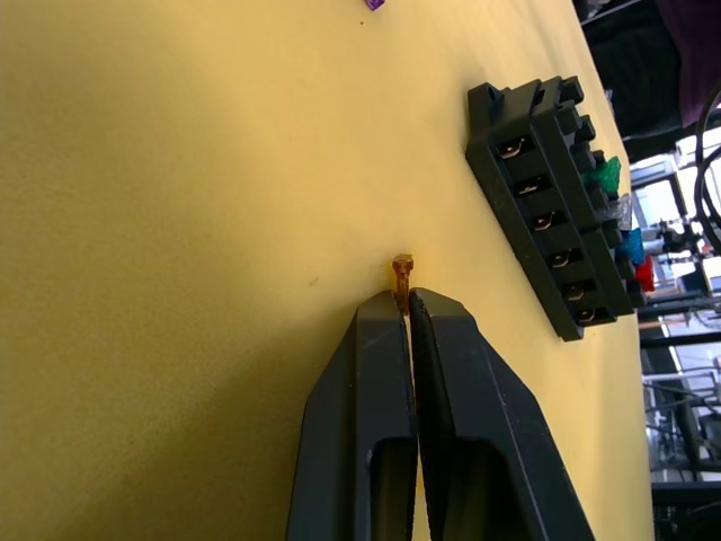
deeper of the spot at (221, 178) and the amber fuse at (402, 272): the amber fuse at (402, 272)
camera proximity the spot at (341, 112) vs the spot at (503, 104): the spot at (341, 112)
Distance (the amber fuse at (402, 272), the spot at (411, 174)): 33 mm
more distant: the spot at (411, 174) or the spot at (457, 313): the spot at (411, 174)
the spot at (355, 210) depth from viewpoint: 100 mm
